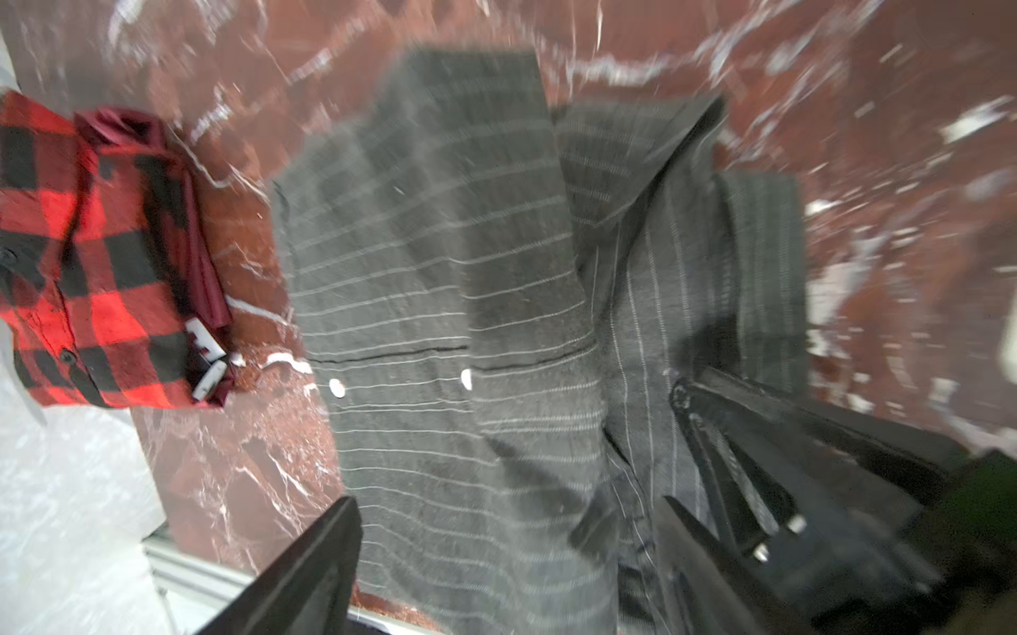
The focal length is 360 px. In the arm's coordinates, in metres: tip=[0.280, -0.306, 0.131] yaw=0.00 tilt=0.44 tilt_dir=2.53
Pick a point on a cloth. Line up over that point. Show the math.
Cloth: pixel (524, 259)
Where the gripper would land: (548, 428)
Gap right in the image ≈ -0.008 m
Gap up in the image ≈ 0.061 m
Image right, in the arm's axes = (cos(yaw), sin(yaw)) = (cos(0.00), sin(0.00)) = (1.000, 0.000)
Image up, in the arm's axes = (-sin(yaw), cos(yaw)) = (0.000, 1.000)
Move = gap right × image right + gap up × image up = -0.008 × (1.000, 0.000) + 0.061 × (0.000, 1.000) = (-0.008, 0.061) m
Target = tip + move = (0.280, -0.306) + (-0.008, 0.061) = (0.272, -0.245) m
Length of the move = √((-0.008)² + 0.061²) = 0.062 m
Lined up already (within 0.02 m)? 0.062 ≥ 0.02, so no
